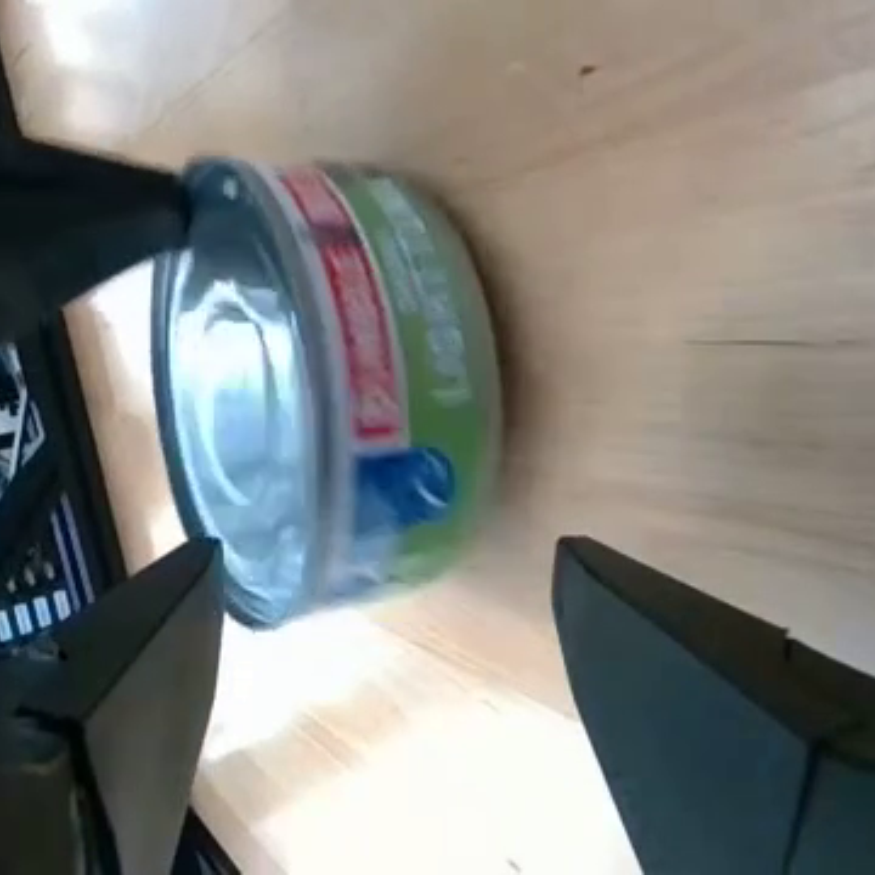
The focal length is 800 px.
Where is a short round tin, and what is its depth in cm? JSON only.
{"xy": [331, 365], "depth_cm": 11.8}
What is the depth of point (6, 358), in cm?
40.2
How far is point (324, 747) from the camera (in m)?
0.254
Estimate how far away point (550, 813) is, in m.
0.158
